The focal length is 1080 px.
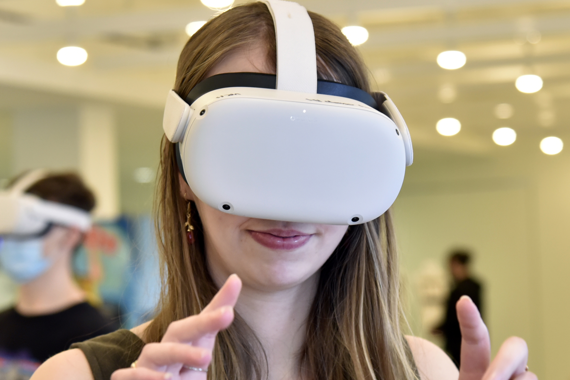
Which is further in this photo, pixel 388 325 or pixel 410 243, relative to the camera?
pixel 410 243

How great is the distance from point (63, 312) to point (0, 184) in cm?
1114

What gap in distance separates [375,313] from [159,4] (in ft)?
20.7

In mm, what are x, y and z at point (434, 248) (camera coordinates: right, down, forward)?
(1860, 736, 13466)

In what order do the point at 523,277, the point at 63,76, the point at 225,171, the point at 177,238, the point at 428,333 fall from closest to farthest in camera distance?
the point at 225,171 → the point at 177,238 → the point at 63,76 → the point at 428,333 → the point at 523,277

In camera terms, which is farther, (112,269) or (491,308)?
(491,308)

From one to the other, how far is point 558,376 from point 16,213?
1057 centimetres

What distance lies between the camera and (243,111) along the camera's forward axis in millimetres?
1051

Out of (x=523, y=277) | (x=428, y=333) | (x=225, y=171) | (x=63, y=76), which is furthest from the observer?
(x=523, y=277)

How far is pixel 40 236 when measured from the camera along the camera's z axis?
9.18 ft

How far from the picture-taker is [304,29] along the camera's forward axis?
1.14 metres

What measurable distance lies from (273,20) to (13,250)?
71.4 inches

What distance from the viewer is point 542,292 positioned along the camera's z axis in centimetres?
1264

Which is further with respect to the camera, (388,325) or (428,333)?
(428,333)

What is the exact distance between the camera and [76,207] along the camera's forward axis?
2888 mm

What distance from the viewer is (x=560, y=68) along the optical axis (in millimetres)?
8334

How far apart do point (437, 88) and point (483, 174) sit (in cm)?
552

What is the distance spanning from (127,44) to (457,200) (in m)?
6.57

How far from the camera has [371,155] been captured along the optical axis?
107 cm

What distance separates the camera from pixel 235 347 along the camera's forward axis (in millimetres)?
1203

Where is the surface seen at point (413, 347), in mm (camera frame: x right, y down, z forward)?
(156, 192, 1315)

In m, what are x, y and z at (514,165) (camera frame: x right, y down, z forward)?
(2.76, -0.29, 13.05)

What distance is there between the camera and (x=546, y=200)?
1272cm
